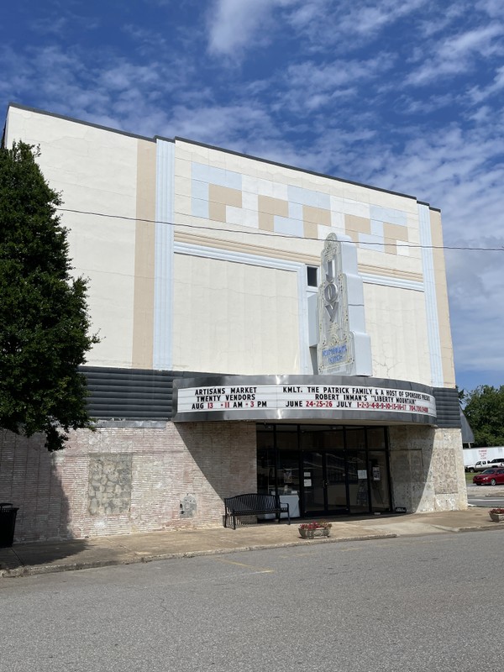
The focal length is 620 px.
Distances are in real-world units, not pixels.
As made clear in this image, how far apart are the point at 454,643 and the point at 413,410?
1401 cm

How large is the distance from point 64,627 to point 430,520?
15.1 m

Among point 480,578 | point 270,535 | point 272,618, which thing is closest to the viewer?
point 272,618

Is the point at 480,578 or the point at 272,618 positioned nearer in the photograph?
the point at 272,618

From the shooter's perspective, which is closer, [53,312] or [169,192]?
[53,312]

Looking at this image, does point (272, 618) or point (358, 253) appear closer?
point (272, 618)

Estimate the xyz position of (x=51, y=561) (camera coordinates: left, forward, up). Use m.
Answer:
(4.20, 13.00, -4.73)

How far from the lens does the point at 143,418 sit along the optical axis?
59.6 ft

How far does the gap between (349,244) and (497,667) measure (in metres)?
16.4

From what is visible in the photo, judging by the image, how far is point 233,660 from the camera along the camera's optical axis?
576 centimetres

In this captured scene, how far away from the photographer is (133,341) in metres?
18.5

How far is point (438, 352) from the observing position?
24359mm

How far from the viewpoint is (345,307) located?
19.7 meters

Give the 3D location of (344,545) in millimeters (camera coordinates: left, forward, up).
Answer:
(-2275, 15188, -5137)

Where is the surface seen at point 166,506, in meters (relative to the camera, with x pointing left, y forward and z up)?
(2.46, 17.91, -4.92)

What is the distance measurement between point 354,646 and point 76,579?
22.6 feet

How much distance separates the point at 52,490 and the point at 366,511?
11.8 metres

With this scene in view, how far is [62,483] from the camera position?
16703 millimetres

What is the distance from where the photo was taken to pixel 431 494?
22750mm

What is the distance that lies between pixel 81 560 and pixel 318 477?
35.4 ft

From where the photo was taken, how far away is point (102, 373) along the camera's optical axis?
1786 centimetres

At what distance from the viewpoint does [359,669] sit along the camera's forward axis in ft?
17.6

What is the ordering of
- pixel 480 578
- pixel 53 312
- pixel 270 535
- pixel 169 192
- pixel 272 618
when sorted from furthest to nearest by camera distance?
pixel 169 192 → pixel 270 535 → pixel 53 312 → pixel 480 578 → pixel 272 618
